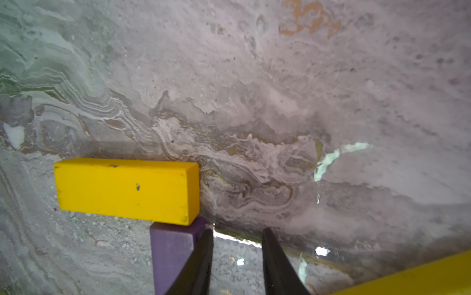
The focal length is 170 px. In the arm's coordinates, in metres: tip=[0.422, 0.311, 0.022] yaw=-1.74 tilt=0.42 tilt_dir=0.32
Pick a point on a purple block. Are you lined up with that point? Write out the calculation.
Purple block: at (174, 240)
Going straight down, the gripper lands at: (238, 233)
Error right in the image ≈ -0.033 m
Error up in the image ≈ 0.002 m
Image right, in the arm's axes = (cos(yaw), sin(yaw)) = (cos(-1.74), sin(-1.74)) = (-0.168, -0.986)
Image up, in the arm's axes = (-sin(yaw), cos(yaw)) = (0.986, -0.168)
Move = error right × image right + error up × image up = -0.033 × (-0.168, -0.986) + 0.002 × (0.986, -0.168) = (0.008, 0.032) m
Target = tip + move = (0.422, 0.311) + (0.008, 0.032) = (0.430, 0.343) m
Distance to move = √(0.008² + 0.032²) = 0.033 m
Lined up (within 0.02 m)? 0.033 ≥ 0.02, so no
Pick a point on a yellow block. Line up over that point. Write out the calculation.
Yellow block: at (130, 188)
Going straight down, the gripper lands at: (238, 233)
Error right in the image ≈ -0.059 m
Error up in the image ≈ 0.026 m
Image right, in the arm's axes = (cos(yaw), sin(yaw)) = (cos(-1.74), sin(-1.74)) = (-0.168, -0.986)
Image up, in the arm's axes = (-sin(yaw), cos(yaw)) = (0.986, -0.168)
Move = error right × image right + error up × image up = -0.059 × (-0.168, -0.986) + 0.026 × (0.986, -0.168) = (0.036, 0.054) m
Target = tip + move = (0.422, 0.311) + (0.036, 0.054) = (0.458, 0.365) m
Distance to move = √(0.036² + 0.054²) = 0.065 m
Lined up before moving (within 0.02 m)? 0.065 ≥ 0.02, so no
